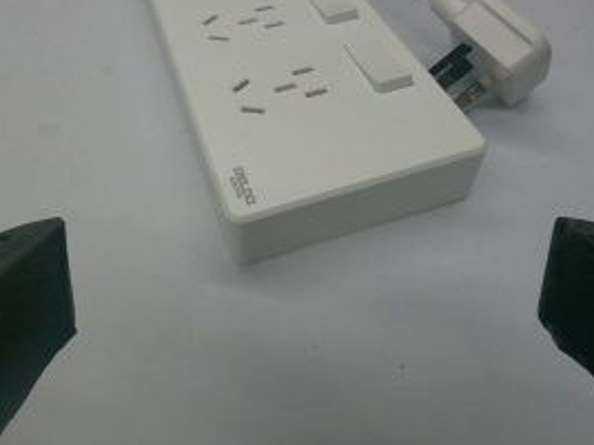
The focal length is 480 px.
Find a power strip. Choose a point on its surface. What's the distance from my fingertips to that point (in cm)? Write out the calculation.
Where the fingertips would meet: pixel (296, 240), depth ≈ 11.2 cm
Power strip: pixel (340, 145), depth ≈ 15.3 cm
Ahead = object depth − fingertip depth = 15.3 − 11.2 = 4.1 cm
Right of the fingertips ≈ 1.7 cm
Down from the fingertips ≈ -2.7 cm
Distance = √(ahead² + right² + down²) = √(4.1² + 1.7² + (-2.7)²) = 5.2 cm
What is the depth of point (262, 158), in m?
0.152
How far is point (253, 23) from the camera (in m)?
0.195
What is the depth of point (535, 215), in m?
0.165
